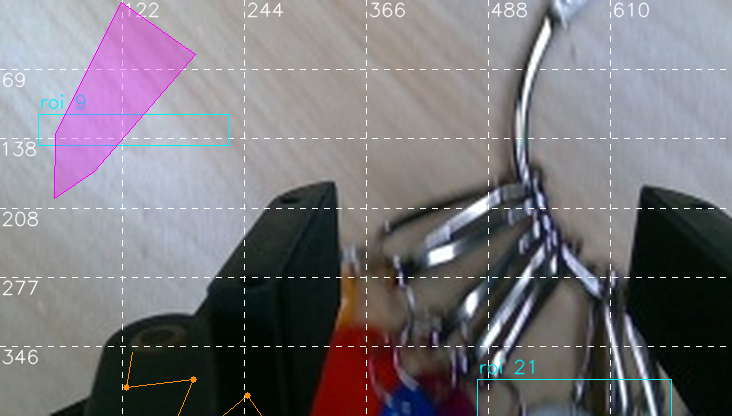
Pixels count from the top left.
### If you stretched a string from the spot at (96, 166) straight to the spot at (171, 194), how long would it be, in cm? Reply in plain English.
Approximately 1.7 centimetres.

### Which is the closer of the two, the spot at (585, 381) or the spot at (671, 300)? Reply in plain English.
The spot at (671, 300) is nearer the lens.

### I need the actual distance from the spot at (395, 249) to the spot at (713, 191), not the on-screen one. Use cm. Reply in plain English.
Somewhere around 7.3 centimetres.

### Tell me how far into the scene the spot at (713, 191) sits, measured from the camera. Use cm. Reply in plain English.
About 12.8 centimetres from the camera.

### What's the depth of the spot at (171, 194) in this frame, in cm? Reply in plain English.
Estimated at 13.5 centimetres.

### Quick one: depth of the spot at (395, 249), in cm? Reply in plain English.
13.2 centimetres, roughly.

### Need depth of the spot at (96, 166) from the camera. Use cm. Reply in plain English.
13.5 centimetres or so.

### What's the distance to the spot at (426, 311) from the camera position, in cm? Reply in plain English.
About 13.0 centimetres.

